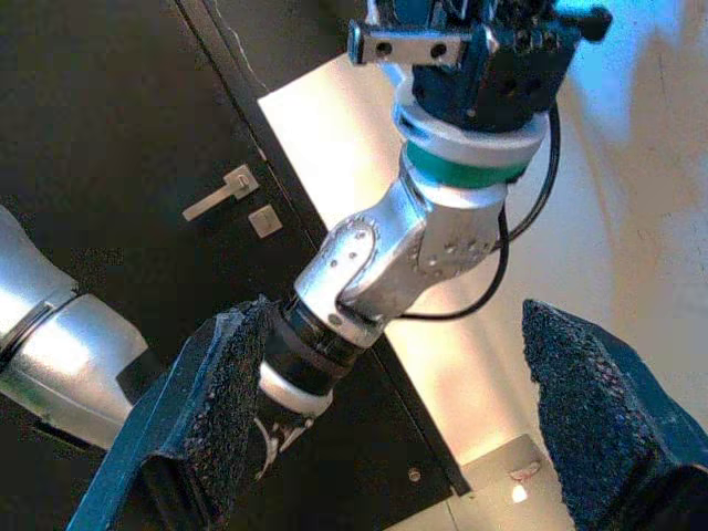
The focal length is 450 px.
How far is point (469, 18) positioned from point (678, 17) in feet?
0.365

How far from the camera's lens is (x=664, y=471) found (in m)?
0.066

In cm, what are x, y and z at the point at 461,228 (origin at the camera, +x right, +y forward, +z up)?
(4.7, 19.7, 1.3)

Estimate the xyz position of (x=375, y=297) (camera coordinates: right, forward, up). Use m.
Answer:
(0.011, 0.222, -0.019)

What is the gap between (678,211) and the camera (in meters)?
0.225

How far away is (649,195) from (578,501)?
0.210 meters

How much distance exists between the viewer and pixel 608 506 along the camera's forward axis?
74mm

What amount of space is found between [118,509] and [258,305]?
0.053m

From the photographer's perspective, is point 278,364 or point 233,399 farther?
point 278,364

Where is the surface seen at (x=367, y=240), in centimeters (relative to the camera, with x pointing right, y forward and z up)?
(0.7, 21.7, 0.8)

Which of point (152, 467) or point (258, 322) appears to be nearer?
point (152, 467)

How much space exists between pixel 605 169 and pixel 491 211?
0.116 meters

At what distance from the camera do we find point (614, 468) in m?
0.074

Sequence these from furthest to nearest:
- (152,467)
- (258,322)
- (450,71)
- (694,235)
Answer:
(694,235)
(450,71)
(258,322)
(152,467)

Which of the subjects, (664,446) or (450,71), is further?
(450,71)

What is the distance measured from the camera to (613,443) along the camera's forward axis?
0.075m

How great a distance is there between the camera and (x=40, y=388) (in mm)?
221

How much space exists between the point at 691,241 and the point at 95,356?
309mm

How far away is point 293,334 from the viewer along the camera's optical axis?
0.231 m

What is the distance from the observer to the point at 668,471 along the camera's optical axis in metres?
0.066

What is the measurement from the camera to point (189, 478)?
2.73 inches

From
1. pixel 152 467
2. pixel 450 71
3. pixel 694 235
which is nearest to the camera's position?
pixel 152 467

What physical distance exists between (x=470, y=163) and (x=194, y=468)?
138 mm
